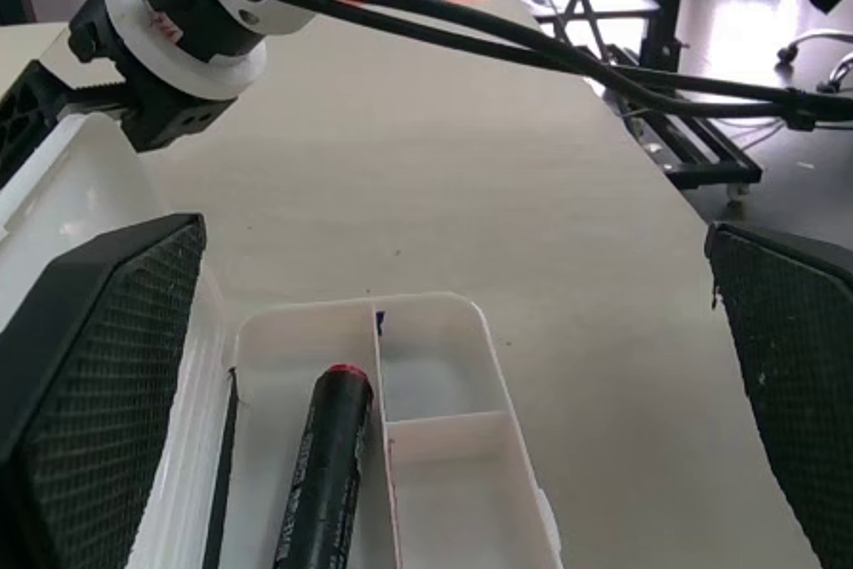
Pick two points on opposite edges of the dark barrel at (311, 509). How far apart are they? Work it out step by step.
Actual size ≈ 1.8 cm
Endpoints: (287, 504), (356, 520)
Size in the image = √((356 − 287)² + (520 − 504)²) = 71 px
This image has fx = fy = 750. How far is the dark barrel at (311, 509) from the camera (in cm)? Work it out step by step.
Distance from the camera = focal length × actual size / size in the image = 750 × 1.8 / 71 = 19.0 cm
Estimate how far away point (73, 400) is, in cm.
6.3
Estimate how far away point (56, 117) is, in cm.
26.3
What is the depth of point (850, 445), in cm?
7.0
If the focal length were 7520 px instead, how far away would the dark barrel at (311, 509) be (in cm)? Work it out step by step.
Distance from the camera = focal length × actual size / size in the image = 7520 × 1.8 / 71 = 190.6 cm
